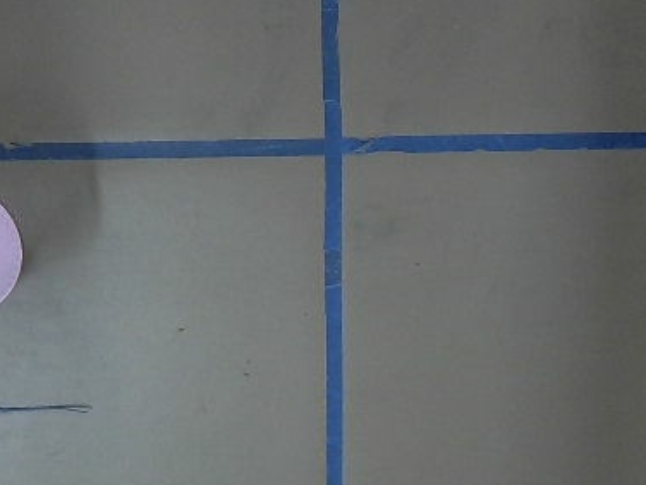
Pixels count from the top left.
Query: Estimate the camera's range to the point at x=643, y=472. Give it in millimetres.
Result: 513 mm from the camera.
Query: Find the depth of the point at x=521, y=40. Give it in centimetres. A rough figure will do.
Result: 46 cm or so.
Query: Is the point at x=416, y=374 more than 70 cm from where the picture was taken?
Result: No.
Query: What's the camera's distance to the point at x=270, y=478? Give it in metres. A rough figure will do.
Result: Roughly 0.51 m from the viewpoint.
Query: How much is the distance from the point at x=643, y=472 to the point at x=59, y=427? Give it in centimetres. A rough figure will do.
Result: ~37 cm
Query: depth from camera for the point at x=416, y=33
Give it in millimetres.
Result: It's 459 mm away.
